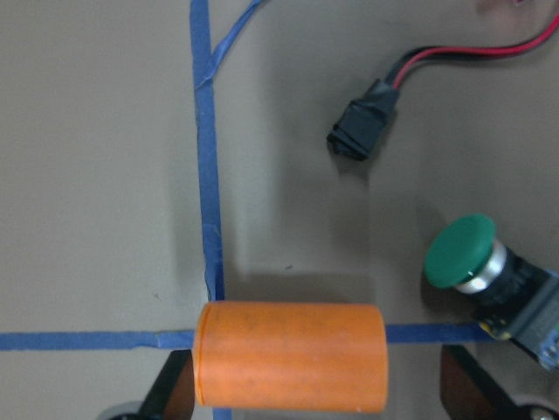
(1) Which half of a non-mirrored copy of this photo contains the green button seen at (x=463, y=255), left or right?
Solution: right
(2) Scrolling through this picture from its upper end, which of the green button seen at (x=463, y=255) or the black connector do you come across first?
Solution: the black connector
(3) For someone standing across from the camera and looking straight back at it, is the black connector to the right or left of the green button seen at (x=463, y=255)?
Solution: right
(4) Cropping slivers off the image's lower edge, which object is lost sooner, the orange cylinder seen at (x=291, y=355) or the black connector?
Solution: the orange cylinder
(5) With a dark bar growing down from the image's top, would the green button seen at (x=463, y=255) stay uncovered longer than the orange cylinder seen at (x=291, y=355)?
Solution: no
